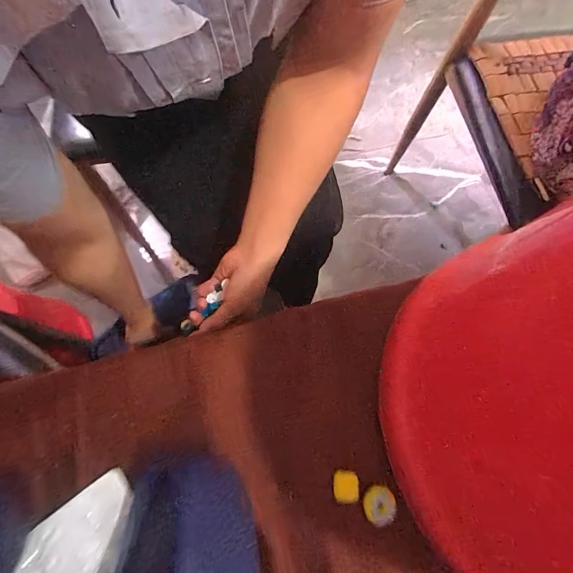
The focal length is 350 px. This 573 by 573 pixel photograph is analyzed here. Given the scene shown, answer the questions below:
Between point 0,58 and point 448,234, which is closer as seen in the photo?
point 0,58

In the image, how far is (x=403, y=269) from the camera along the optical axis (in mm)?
993

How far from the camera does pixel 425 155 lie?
1.153m

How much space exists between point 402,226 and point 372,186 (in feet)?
0.535

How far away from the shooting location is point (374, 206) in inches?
42.77

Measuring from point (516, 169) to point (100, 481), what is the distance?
0.708 metres

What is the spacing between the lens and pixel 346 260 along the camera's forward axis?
1020 mm

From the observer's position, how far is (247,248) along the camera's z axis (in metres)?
0.412

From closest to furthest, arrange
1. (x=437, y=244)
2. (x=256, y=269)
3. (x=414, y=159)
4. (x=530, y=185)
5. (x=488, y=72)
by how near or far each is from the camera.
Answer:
(x=256, y=269)
(x=530, y=185)
(x=488, y=72)
(x=437, y=244)
(x=414, y=159)

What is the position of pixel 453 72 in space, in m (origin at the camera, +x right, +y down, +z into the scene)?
(0.335, -0.428, 0.710)

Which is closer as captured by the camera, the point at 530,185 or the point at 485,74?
the point at 530,185

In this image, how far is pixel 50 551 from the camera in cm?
24.0

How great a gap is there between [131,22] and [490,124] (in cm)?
66.6

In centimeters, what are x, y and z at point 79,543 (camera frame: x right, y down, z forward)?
(-14.2, 17.6, 24.3)

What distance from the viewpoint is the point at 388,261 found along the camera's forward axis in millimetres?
1007

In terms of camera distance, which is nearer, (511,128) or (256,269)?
(256,269)

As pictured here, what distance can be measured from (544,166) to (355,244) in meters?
0.528

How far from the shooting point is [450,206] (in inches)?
44.11

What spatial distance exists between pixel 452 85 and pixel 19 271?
3.776 feet

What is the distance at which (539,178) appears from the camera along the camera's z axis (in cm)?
56.3

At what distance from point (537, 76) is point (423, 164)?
1.614 ft

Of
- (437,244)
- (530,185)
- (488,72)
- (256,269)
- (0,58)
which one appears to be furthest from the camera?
(437,244)

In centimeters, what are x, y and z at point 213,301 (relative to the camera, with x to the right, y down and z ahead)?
(-9.1, 1.9, 44.1)
